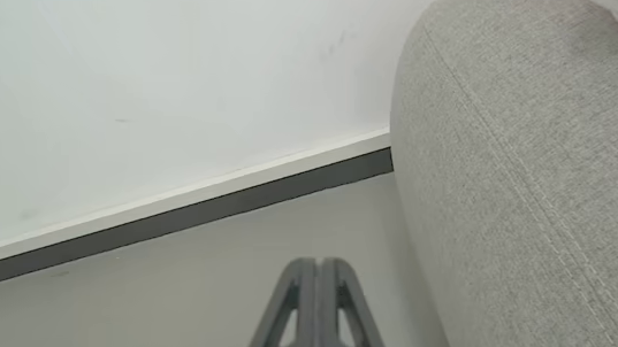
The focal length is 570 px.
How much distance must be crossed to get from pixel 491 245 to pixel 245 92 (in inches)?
20.36

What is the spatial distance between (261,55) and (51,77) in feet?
0.843

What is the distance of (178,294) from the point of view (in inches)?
29.27

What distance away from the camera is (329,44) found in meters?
0.706

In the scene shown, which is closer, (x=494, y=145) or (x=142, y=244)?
(x=494, y=145)

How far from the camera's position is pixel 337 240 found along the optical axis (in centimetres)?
73.8

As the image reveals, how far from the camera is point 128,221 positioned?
82.3cm

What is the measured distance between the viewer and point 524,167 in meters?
0.264

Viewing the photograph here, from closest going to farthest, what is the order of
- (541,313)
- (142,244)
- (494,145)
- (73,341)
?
(541,313), (494,145), (73,341), (142,244)

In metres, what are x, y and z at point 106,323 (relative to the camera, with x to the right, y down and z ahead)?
(-0.276, 0.201, 0.740)

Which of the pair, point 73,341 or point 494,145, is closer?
point 494,145

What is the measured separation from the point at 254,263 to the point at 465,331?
1.582 feet

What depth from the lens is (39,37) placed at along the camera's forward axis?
0.674 m

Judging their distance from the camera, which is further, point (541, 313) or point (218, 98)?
point (218, 98)

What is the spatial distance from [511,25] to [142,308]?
59.9 cm

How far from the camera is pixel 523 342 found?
230mm

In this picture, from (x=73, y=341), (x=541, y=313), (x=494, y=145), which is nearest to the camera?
(x=541, y=313)

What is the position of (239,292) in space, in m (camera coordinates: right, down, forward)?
(-0.093, 0.154, 0.715)

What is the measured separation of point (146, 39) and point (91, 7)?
0.067m

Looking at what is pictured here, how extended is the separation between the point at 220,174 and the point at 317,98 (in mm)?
177

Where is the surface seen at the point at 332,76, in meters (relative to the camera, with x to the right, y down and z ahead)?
(0.026, -0.123, 0.731)

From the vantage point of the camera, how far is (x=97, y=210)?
0.818m

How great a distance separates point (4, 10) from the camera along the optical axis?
0.655m
